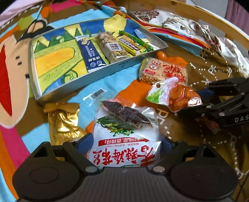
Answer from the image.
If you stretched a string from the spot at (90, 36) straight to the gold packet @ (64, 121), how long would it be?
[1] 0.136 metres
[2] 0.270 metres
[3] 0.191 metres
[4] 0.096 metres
[2] 0.270 metres
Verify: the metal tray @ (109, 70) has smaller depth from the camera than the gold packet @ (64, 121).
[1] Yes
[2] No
[2] No
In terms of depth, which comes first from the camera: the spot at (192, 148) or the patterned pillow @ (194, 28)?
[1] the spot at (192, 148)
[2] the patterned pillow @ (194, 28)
[1] the spot at (192, 148)
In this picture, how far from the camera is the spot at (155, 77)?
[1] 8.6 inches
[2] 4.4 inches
[1] 8.6 inches
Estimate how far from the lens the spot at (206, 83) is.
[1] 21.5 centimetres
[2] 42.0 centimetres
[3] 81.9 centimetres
[1] 21.5 centimetres
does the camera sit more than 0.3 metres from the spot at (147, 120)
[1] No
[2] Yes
[1] No
